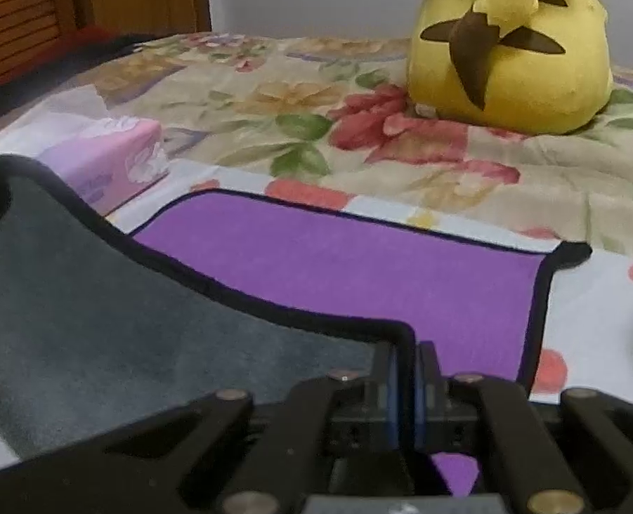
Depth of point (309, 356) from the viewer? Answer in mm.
162 mm

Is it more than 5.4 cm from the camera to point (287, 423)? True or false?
true

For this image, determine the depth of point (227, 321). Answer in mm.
181 mm

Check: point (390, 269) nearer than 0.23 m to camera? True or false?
false

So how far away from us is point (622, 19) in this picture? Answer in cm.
117.7 cm

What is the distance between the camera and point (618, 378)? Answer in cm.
22.6 cm

